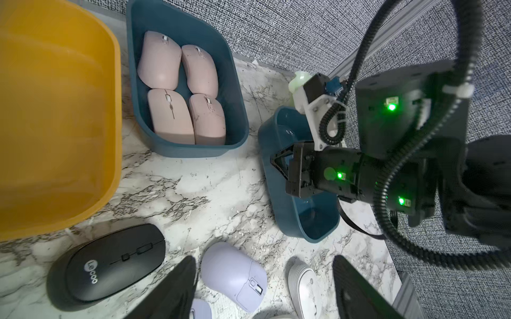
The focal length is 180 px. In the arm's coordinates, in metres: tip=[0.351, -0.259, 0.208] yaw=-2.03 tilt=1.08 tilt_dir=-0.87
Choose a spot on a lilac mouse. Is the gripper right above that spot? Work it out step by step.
Lilac mouse: at (235, 274)
Where the gripper would land: (174, 261)
Error right in the image ≈ 0.071 m
Error up in the image ≈ -0.014 m
Image right, in the arm's axes = (cos(yaw), sin(yaw)) = (cos(-2.03), sin(-2.03)) = (-0.443, -0.896)
Image up, in the arm's axes = (-sin(yaw), cos(yaw)) = (0.896, -0.443)
Move = error right × image right + error up × image up = 0.071 × (-0.443, -0.896) + (-0.014) × (0.896, -0.443) = (-0.044, -0.057) m
Target = tip + move = (0.351, -0.259) + (-0.044, -0.057) = (0.307, -0.316) m
Length of the move = √((-0.044)² + (-0.057)²) = 0.072 m
Lined up (within 0.02 m)? 0.072 ≥ 0.02, so no
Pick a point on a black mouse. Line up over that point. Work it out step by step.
Black mouse: at (106, 266)
Where the gripper would land: (174, 261)
Error right in the image ≈ -0.068 m
Error up in the image ≈ -0.004 m
Image right, in the arm's axes = (cos(yaw), sin(yaw)) = (cos(-2.03), sin(-2.03)) = (-0.443, -0.896)
Image up, in the arm's axes = (-sin(yaw), cos(yaw)) = (0.896, -0.443)
Move = error right × image right + error up × image up = -0.068 × (-0.443, -0.896) + (-0.004) × (0.896, -0.443) = (0.027, 0.063) m
Target = tip + move = (0.351, -0.259) + (0.027, 0.063) = (0.378, -0.196) m
Length of the move = √(0.027² + 0.063²) = 0.069 m
Lined up before the move (within 0.02 m)? 0.069 ≥ 0.02, so no
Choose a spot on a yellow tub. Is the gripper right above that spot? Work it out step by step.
Yellow tub: at (55, 110)
Where the gripper would land: (174, 261)
Error right in the image ≈ -0.163 m
Error up in the image ≈ 0.149 m
Image right, in the arm's axes = (cos(yaw), sin(yaw)) = (cos(-2.03), sin(-2.03)) = (-0.443, -0.896)
Image up, in the arm's axes = (-sin(yaw), cos(yaw)) = (0.896, -0.443)
Move = error right × image right + error up × image up = -0.163 × (-0.443, -0.896) + 0.149 × (0.896, -0.443) = (0.206, 0.080) m
Target = tip + move = (0.351, -0.259) + (0.206, 0.080) = (0.557, -0.179) m
Length of the move = √(0.206² + 0.080²) = 0.221 m
Lined up (within 0.02 m)? 0.221 ≥ 0.02, so no
